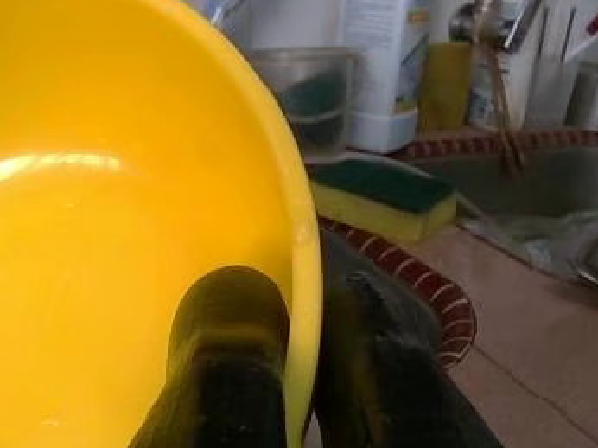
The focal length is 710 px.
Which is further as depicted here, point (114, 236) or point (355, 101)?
point (355, 101)

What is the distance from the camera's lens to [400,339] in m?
0.076

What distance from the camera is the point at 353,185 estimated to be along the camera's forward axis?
504 mm

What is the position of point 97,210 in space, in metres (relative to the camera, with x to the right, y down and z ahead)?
(-0.040, -0.003, 0.137)

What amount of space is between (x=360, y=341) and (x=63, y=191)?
85 millimetres

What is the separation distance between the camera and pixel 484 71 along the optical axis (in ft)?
2.516

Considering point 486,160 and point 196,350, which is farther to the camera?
point 486,160

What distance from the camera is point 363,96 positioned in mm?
653

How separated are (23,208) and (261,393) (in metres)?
0.091

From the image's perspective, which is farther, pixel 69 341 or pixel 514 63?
pixel 514 63

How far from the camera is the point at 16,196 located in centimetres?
14.1

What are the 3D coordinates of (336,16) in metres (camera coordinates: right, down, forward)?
(0.035, -0.204, 0.701)

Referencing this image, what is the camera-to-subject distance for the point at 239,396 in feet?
0.222

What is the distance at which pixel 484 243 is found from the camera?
491 mm

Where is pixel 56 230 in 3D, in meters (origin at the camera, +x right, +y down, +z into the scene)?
(-0.050, 0.001, 0.138)

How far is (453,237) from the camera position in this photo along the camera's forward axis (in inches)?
19.53

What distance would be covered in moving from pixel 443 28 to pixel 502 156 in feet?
0.495

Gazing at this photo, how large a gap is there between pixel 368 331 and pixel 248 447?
21 millimetres

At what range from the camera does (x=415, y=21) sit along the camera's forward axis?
636 mm

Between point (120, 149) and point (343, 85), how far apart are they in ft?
1.592

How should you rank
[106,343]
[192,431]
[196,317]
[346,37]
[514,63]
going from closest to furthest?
[192,431]
[196,317]
[106,343]
[346,37]
[514,63]

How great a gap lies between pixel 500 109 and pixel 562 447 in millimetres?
529

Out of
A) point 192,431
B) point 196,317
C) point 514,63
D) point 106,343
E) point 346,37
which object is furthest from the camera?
point 514,63
